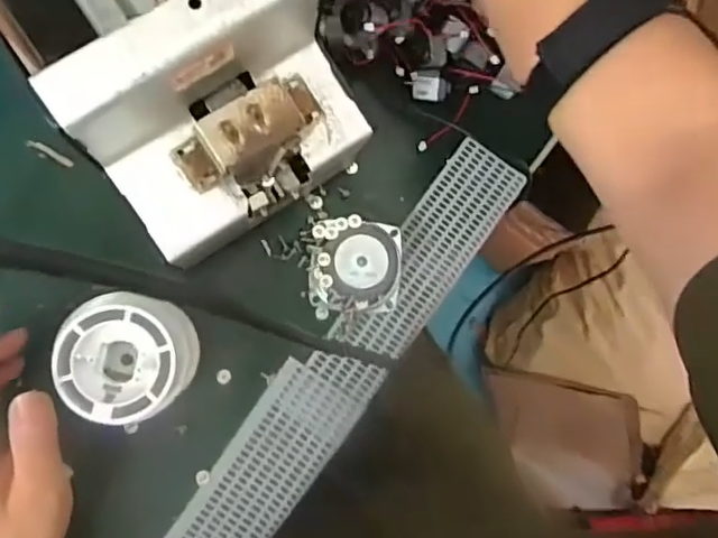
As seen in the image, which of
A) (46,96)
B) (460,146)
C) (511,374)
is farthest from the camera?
(511,374)

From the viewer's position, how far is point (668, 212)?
28.2cm

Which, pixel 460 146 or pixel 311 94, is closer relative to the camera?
pixel 311 94

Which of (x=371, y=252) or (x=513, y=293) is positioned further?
(x=513, y=293)

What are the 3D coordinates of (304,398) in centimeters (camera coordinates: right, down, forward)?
(-3.3, 7.8, 39.3)

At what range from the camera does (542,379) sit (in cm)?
101.9

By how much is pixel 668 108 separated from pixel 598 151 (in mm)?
39

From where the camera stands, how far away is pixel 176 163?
0.314 m

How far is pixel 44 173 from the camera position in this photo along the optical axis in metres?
0.403

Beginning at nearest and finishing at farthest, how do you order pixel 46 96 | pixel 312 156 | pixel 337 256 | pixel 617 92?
pixel 46 96
pixel 617 92
pixel 312 156
pixel 337 256

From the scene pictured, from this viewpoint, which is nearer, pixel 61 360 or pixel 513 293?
pixel 61 360

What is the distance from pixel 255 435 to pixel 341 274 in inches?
4.31

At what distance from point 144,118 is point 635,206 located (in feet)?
0.762

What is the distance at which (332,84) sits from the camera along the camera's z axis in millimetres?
327

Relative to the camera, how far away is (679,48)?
0.881 feet

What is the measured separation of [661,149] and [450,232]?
155 mm

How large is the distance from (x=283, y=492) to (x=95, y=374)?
0.452ft

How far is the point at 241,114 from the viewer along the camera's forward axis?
0.975 feet

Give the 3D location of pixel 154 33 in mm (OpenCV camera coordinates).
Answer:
(-79, -91, 253)

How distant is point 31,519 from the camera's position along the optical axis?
0.973 ft

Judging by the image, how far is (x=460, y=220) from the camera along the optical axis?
41.3cm

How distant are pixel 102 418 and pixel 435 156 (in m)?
0.247

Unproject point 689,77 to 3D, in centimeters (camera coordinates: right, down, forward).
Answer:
(13.3, -7.7, 26.4)
